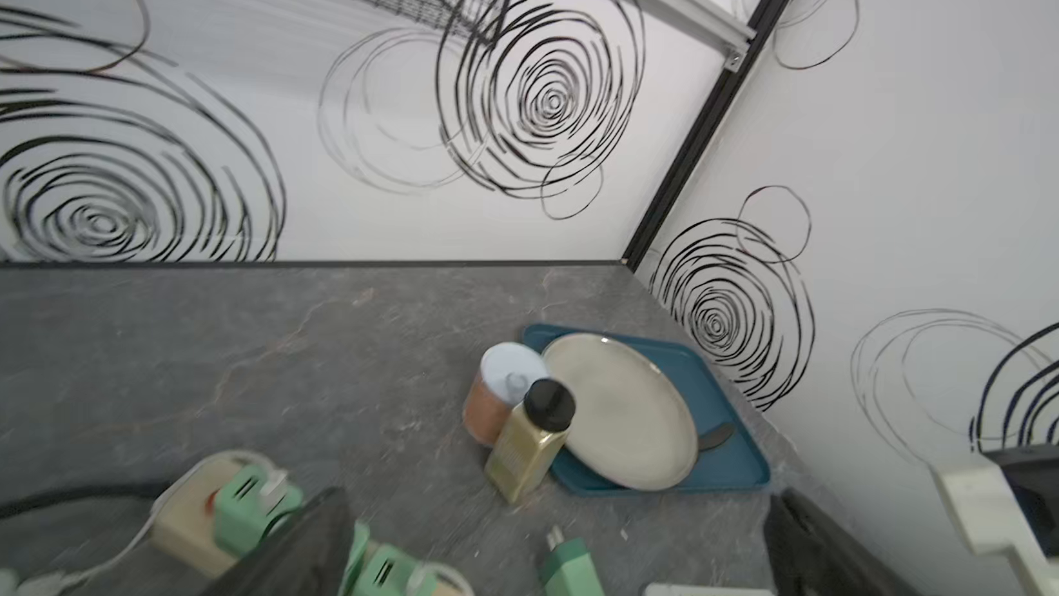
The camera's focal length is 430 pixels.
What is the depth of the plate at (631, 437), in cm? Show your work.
Real size ≈ 19.5 cm
Edges: (604, 337), (645, 490)
Apparent size = √((645 − 604)² + (490 − 337)²) = 158 px
Distance from the camera = focal length × real size / apparent size = 430 × 19.5 / 158 = 53.1 cm
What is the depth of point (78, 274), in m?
0.389
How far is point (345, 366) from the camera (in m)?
0.427
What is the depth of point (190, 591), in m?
0.263
